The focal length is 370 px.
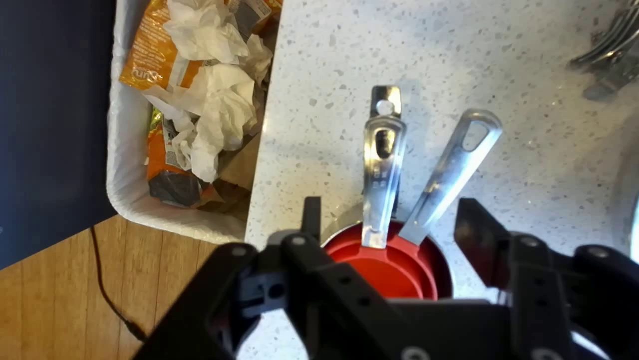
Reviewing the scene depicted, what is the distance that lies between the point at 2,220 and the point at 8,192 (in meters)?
0.030

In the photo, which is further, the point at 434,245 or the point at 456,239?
the point at 434,245

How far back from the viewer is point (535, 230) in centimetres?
23.2

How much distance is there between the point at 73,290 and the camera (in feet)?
4.709

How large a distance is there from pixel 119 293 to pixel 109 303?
0.216 ft

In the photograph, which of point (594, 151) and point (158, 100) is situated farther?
point (158, 100)

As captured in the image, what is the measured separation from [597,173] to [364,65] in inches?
6.05

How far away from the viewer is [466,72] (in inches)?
8.46

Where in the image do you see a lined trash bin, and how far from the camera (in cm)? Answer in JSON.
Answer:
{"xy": [125, 170], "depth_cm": 51.4}

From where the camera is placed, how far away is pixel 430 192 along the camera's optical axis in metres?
0.194

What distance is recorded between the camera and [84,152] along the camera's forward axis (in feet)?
1.588

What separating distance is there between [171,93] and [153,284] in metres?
1.138

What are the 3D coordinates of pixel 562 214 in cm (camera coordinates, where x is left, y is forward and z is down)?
(-15.0, 22.7, 2.1)

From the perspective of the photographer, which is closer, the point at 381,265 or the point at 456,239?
the point at 456,239

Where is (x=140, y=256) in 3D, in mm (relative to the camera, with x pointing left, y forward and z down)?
(675, 1359, 278)

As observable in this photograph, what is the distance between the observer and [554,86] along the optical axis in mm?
211

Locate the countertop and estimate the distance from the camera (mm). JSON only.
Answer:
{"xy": [319, 50], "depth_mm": 222}

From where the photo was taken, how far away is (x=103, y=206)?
54.0cm

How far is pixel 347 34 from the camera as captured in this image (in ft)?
0.714
